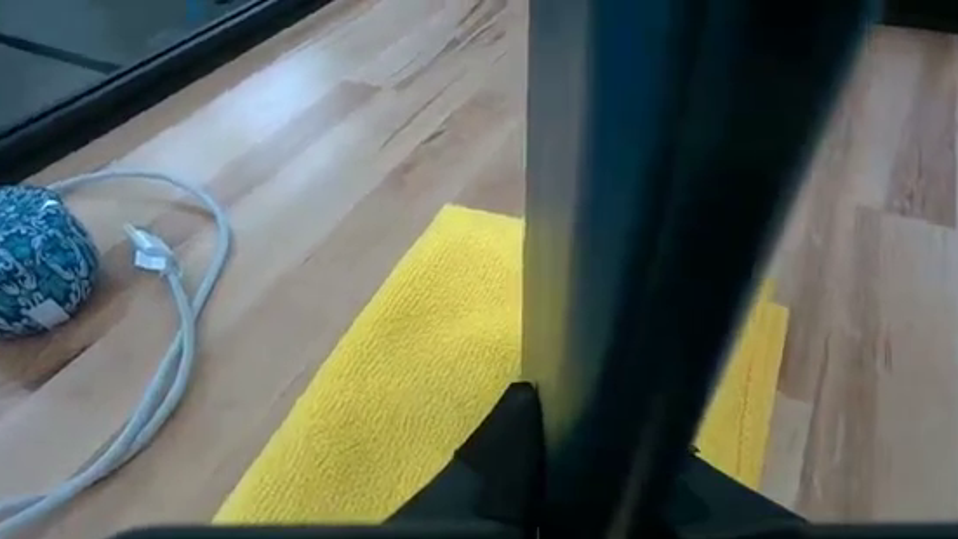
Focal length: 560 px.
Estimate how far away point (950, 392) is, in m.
0.208
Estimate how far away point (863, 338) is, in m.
0.225
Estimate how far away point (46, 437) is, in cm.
20.5
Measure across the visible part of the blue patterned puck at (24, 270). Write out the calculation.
True size ≈ 6.4 cm
Endpoints: (24, 185), (24, 334)
Apparent size = 334 - 185 = 149 px
